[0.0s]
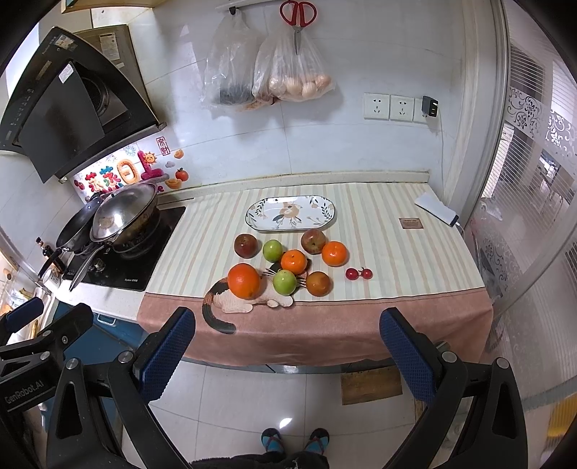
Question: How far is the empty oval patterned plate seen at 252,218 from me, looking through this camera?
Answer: about 70 cm

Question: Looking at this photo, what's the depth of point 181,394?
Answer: about 101 cm

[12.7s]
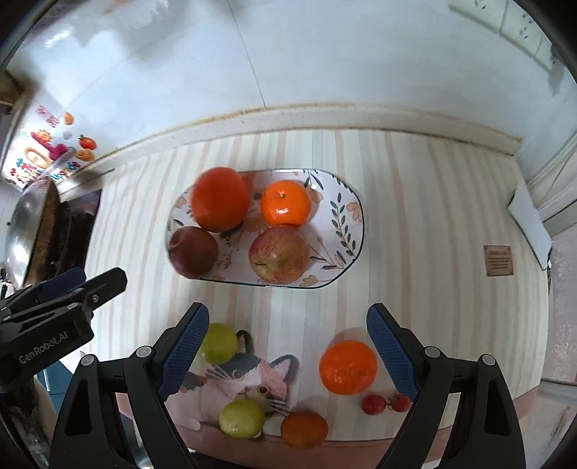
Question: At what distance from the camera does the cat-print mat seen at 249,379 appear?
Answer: about 25 cm

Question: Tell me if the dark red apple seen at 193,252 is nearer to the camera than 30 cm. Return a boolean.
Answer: true

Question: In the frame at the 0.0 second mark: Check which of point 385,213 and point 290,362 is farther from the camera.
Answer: point 385,213

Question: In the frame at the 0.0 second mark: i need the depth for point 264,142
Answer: about 71 cm

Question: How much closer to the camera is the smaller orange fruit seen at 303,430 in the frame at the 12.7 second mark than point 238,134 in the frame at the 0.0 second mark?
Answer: 51 cm

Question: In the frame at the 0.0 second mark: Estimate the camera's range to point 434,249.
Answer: about 53 cm

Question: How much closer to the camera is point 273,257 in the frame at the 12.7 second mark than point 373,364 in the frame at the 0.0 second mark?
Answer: 68 cm

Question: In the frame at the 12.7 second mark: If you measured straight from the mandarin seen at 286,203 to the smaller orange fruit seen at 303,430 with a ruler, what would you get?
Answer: about 26 cm

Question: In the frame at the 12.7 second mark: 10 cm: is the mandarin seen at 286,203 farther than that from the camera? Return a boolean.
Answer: true

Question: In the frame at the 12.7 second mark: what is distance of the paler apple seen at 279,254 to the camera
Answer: about 22 cm

